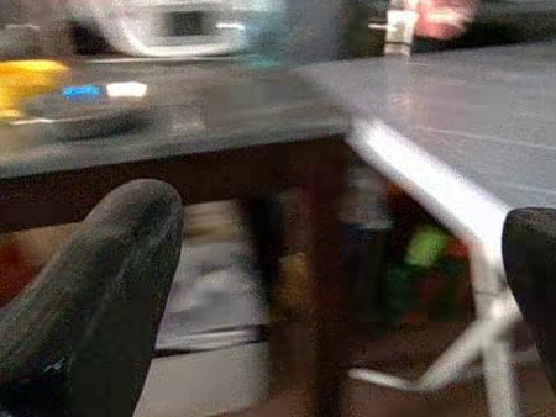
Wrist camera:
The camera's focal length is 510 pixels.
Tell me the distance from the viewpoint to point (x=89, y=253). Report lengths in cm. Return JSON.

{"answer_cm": 7.3}

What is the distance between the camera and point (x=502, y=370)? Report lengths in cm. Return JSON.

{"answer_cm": 71.9}

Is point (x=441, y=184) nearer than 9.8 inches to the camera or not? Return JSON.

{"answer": false}

